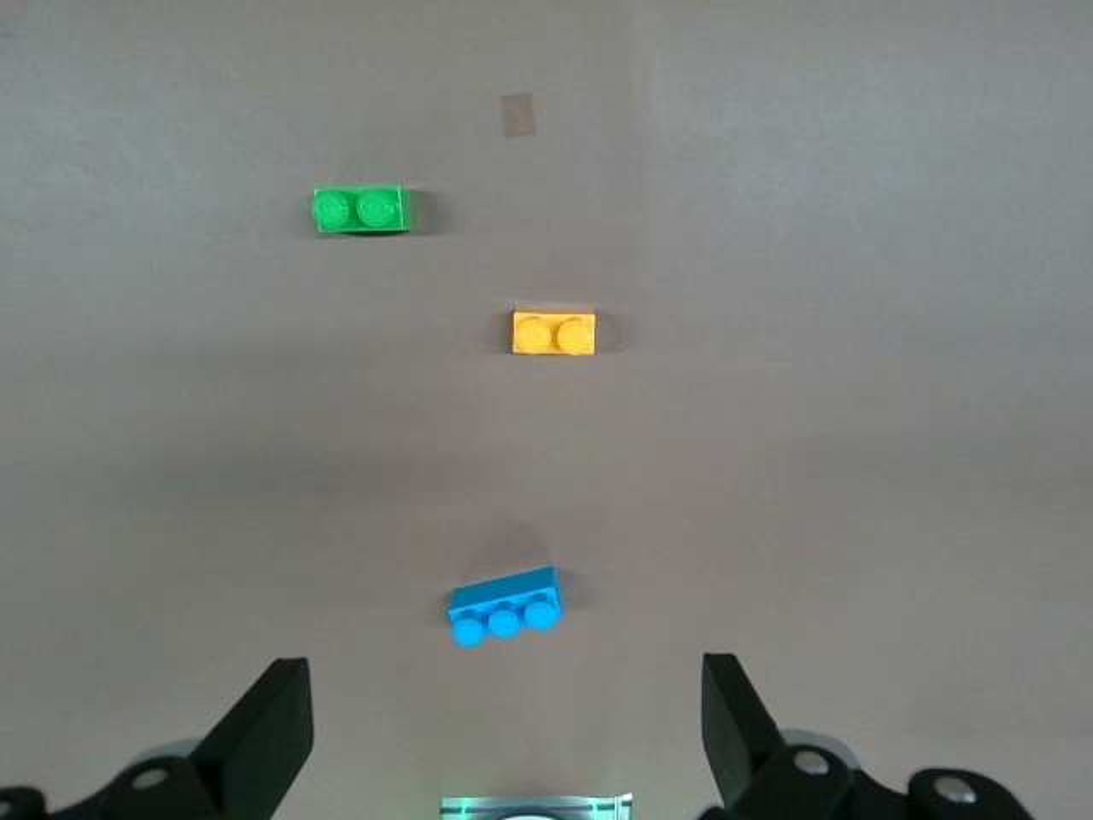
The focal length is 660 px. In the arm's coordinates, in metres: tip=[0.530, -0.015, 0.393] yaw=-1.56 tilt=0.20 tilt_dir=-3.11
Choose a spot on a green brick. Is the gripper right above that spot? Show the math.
Green brick: pixel (362, 209)
Spot straight below the gripper: (536, 357)
Error right in the picture ≈ -0.119 m
Error up in the picture ≈ 0.119 m
Picture right, in the arm's axes = (cos(yaw), sin(yaw)) = (cos(-1.56), sin(-1.56)) = (0.011, -1.000)
Picture up, in the arm's axes = (-sin(yaw), cos(yaw)) = (1.000, 0.011)
Move = error right × picture right + error up × picture up = -0.119 × (0.011, -1.000) + 0.119 × (1.000, 0.011) = (0.118, 0.120) m
Goal = tip + move = (0.530, -0.015) + (0.118, 0.120) = (0.648, 0.105) m
Length of the move = √(0.118² + 0.120²) = 0.168 m
Lined up (within 0.02 m)? 0.168 ≥ 0.02, so no
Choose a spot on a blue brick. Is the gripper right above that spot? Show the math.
Blue brick: pixel (508, 605)
Spot straight below the gripper: (536, 357)
Error right in the picture ≈ -0.029 m
Error up in the picture ≈ -0.207 m
Picture right, in the arm's axes = (cos(yaw), sin(yaw)) = (cos(-1.56), sin(-1.56)) = (0.011, -1.000)
Picture up, in the arm's axes = (-sin(yaw), cos(yaw)) = (1.000, 0.011)
Move = error right × picture right + error up × picture up = -0.029 × (0.011, -1.000) + (-0.207) × (1.000, 0.011) = (-0.207, 0.027) m
Goal = tip + move = (0.530, -0.015) + (-0.207, 0.027) = (0.323, 0.012) m
Length of the move = √((-0.207)² + 0.027²) = 0.209 m
Lined up (within 0.02 m)? 0.209 ≥ 0.02, so no
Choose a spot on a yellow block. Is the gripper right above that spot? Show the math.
Yellow block: pixel (555, 333)
Spot straight below the gripper: (536, 357)
Error right in the picture ≈ 0.015 m
Error up in the picture ≈ 0.026 m
Picture right, in the arm's axes = (cos(yaw), sin(yaw)) = (cos(-1.56), sin(-1.56)) = (0.011, -1.000)
Picture up, in the arm's axes = (-sin(yaw), cos(yaw)) = (1.000, 0.011)
Move = error right × picture right + error up × picture up = 0.015 × (0.011, -1.000) + 0.026 × (1.000, 0.011) = (0.026, -0.015) m
Goal = tip + move = (0.530, -0.015) + (0.026, -0.015) = (0.556, -0.030) m
Length of the move = √(0.026² + (-0.015)²) = 0.030 m
Lined up (within 0.02 m)? 0.030 ≥ 0.02, so no
